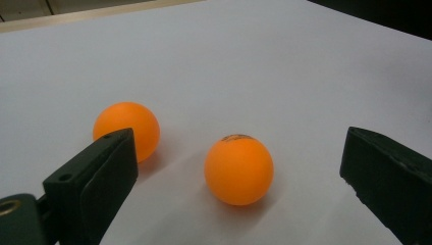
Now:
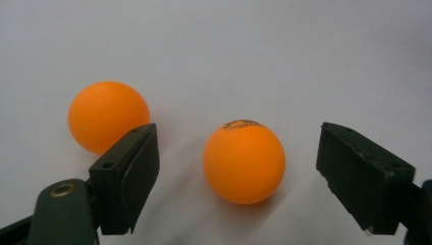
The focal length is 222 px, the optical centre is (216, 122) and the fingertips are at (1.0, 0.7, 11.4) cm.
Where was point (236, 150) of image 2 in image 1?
[232, 157]
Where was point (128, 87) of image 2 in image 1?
[143, 107]
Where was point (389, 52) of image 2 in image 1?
[371, 80]
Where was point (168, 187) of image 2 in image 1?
[172, 192]
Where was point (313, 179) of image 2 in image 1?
[300, 187]
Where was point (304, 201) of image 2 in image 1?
[292, 206]
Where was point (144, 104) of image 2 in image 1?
[155, 121]
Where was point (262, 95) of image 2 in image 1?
[257, 115]
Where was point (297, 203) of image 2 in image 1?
[286, 208]
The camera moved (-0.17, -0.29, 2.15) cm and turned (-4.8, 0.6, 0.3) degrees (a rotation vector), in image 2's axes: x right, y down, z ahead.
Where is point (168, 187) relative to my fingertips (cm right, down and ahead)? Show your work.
Match in image 1: (172, 192)
Lens distortion: small
Corrected for the turn = (172, 192) rotated by (4.8, -0.6, -0.3) degrees = (171, 172)
Parallax in y = 172 - 187 = -15 px
Pixels from centre = 172 - 122 = 50 px
Depth = (focal length * move down - pixels from centre * move ahead) / parallax = (222 * (-0.29) - 50 * 2.15) / (-15) = (-64.38 - 107.5) / (-15) = -171.88 / (-15) = 11.5 cm
Right of the camera = (x - centre x) * depth / focal length = (168 - 216) * 11.5 / 222 = -2.5 cm
Down from the camera = (y - centre y) * depth / focal length = (187 - 122) * 11.5 / 222 = 3.4 cm
From the fingertips = (right, down, depth) - fingertips = (-2.5, 3.4, 11.5) - (1.0, 0.7, 11.4) = (-3.5, 2.7, 0.1) cm
If I closed now, would that point be between the fingertips? no
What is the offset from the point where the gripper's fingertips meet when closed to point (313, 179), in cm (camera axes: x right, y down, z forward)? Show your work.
Match in image 1: (300, 187)
Lens distortion: small
Corrected for the turn = (300, 187) rotated by (4.8, -0.6, -0.3) degrees = (296, 167)
Parallax in x = 296 - 313 = -17 px
Pixels from centre = 296 - 216 = 80 px
Depth = (focal length * move right - pixels from centre * move ahead) / parallax = (222 * (-0.17) - 80 * 2.15) / (-17) = (-37.74 - 172) / (-17) = -209.74 / (-17) = 12.3 cm
Right of the camera = (x - centre x) * depth / focal length = (313 - 216) * 12.3 / 222 = 5.4 cm
Down from the camera = (y - centre y) * depth / focal length = (179 - 122) * 12.3 / 222 = 3.2 cm
From the fingertips = (right, down, depth) - fingertips = (5.4, 3.2, 12.3) - (1.0, 0.7, 11.4) = (4.4, 2.5, 0.9) cm
If I closed now, would that point be between the fingertips? no
